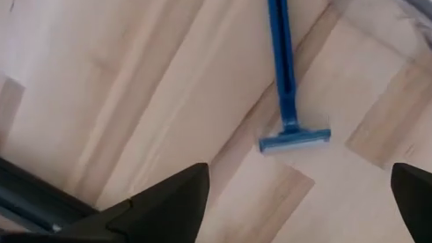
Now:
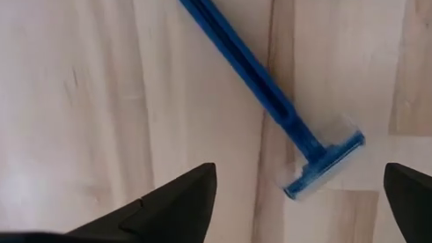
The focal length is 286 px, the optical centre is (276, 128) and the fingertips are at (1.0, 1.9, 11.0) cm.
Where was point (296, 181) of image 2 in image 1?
[269, 139]
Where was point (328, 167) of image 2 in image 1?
[294, 142]
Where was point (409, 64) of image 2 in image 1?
[381, 106]
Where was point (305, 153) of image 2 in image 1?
[284, 124]
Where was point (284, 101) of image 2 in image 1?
[292, 81]
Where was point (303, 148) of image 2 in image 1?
[284, 120]
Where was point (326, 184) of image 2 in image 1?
[284, 155]
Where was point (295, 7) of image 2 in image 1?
[334, 26]
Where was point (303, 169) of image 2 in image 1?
[278, 133]
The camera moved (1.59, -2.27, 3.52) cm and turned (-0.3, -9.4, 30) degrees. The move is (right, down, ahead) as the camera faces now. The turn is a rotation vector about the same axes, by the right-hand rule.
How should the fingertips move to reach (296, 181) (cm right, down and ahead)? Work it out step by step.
Same point in image 1: (269, 139)
Lens distortion: small
Without the rotation = (269, 139) rotated by (0.3, 9.4, -30) degrees = (320, 128)
Shift in y = 128 - 181 = -53 px
Pixels from centre = 128 - 128 = 0 px
Depth = (focal length * move down - pixels from centre * move ahead) / shift = (286 * (-2.27) - 0 * 3.52) / (-53) = (-649.22 - 0) / (-53) = -649.22 / (-53) = 12.2 cm
Right of the camera = (x - centre x) * depth / focal length = (296 - 276) * 12.2 / 286 = 0.9 cm
Down from the camera = (y - centre y) * depth / focal length = (181 - 128) * 12.2 / 286 = 2.3 cm
Offset = (right, down, depth) - fingertips = (0.9, 2.3, 12.2) - (1.0, 1.9, 11.0) = (-0.1, 0.4, 1.2) cm
Would closing now pinch that exact spot? maybe
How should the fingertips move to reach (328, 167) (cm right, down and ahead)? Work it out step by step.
Same point in image 1: (294, 142)
Lens distortion: small
Without the rotation = (294, 142) rotated by (0.3, 9.4, -30) degrees = (344, 118)
Shift in y = 118 - 167 = -49 px
Pixels from centre = 118 - 128 = -10 px
Depth = (focal length * move down - pixels from centre * move ahead) / shift = (286 * (-2.27) - (-10) * 3.52) / (-49) = (-649.22 - (-35.2)) / (-49) = -614.02 / (-49) = 12.5 cm
Right of the camera = (x - centre x) * depth / focal length = (328 - 276) * 12.5 / 286 = 2.3 cm
Down from the camera = (y - centre y) * depth / focal length = (167 - 128) * 12.5 / 286 = 1.7 cm
Offset = (right, down, depth) - fingertips = (2.3, 1.7, 12.5) - (1.0, 1.9, 11.0) = (1.3, -0.2, 1.5) cm
Would closing now pinch that exact spot? no
